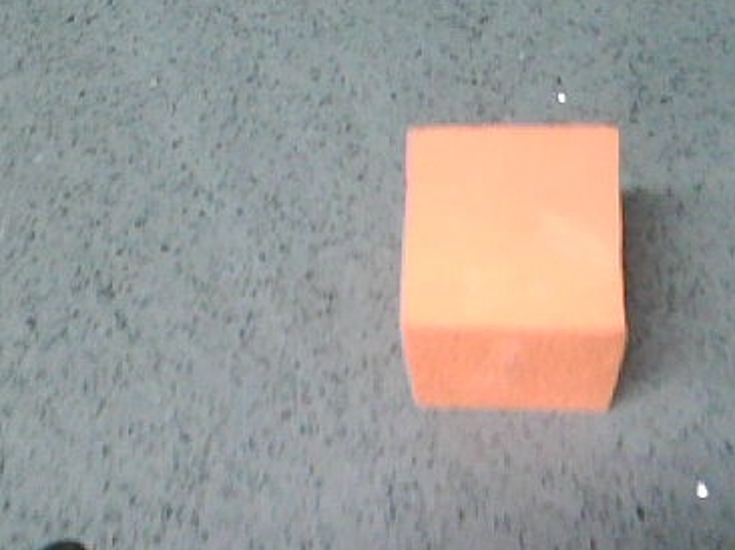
est. length of the orange block at (513, 322)	83 millimetres.
depth of the orange block at (513, 322)	253 millimetres.
object width the orange block at (513, 322)	57 millimetres.
